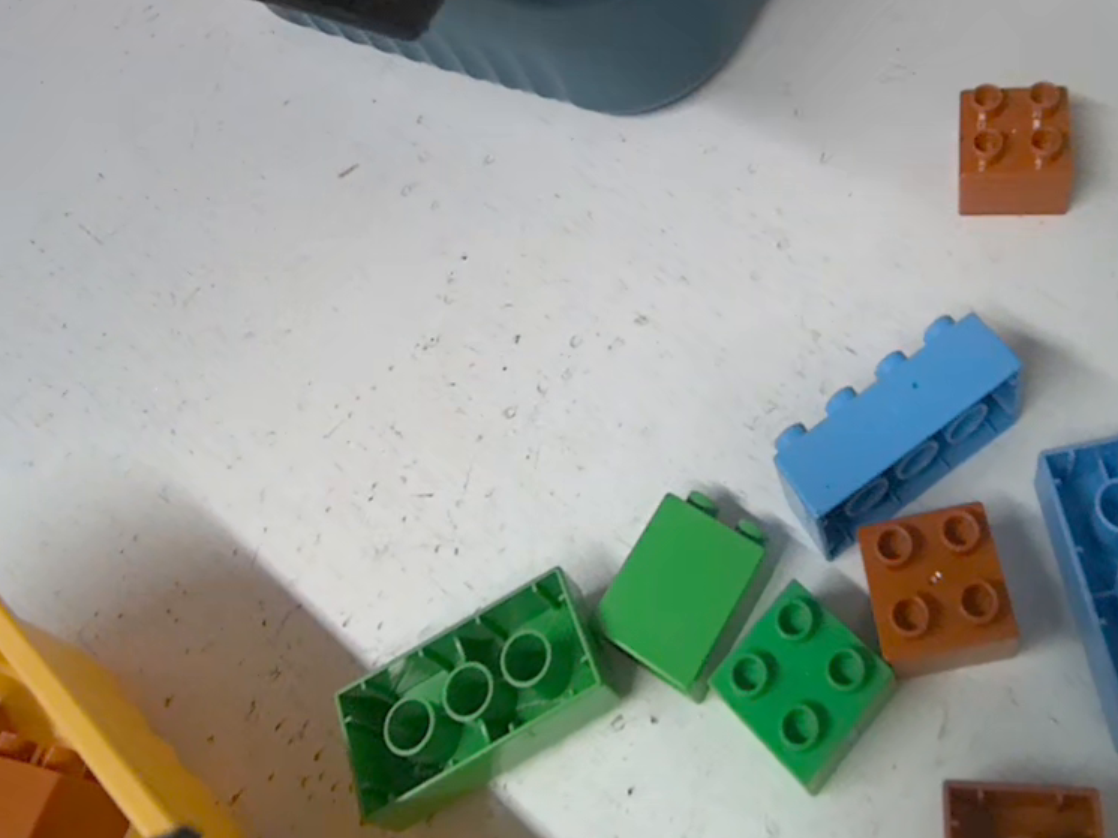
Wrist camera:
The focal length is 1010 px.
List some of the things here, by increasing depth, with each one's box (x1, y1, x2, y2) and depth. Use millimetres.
1. green toy brick: [713, 582, 895, 793]; 237 mm
2. brown toy brick: [860, 504, 1021, 678]; 240 mm
3. blue toy brick: [775, 313, 1021, 558]; 250 mm
4. green toy brick: [596, 495, 767, 700]; 258 mm
5. green toy brick: [337, 570, 617, 829]; 258 mm
6. brown toy brick: [959, 82, 1076, 216]; 297 mm

